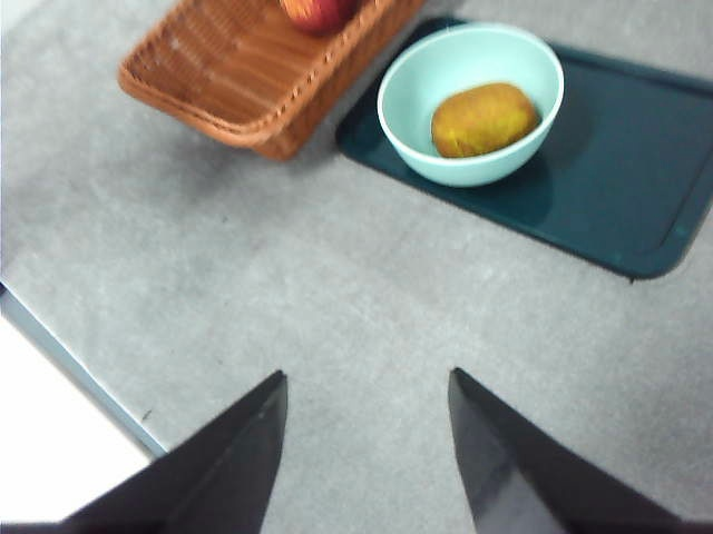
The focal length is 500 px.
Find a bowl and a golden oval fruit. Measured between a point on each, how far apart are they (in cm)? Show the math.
Bowl: pixel (468, 168), depth ≈ 31.9 cm
Golden oval fruit: pixel (485, 119), depth ≈ 33.5 cm
Difference in the image plane ≈ 3.8 cm
Depth difference = 33.5 - 31.9 = 1.6 cm
Distance = √(difference in the image plane² + depth difference²) = √(3.8² + 1.6²) = 4.1 cm
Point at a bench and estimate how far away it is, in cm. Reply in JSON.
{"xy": [334, 288], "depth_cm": 35.7}
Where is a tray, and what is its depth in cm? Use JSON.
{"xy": [624, 189], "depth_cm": 33.5}
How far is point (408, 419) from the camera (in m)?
0.304
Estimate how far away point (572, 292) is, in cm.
31.6
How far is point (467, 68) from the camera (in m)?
0.379
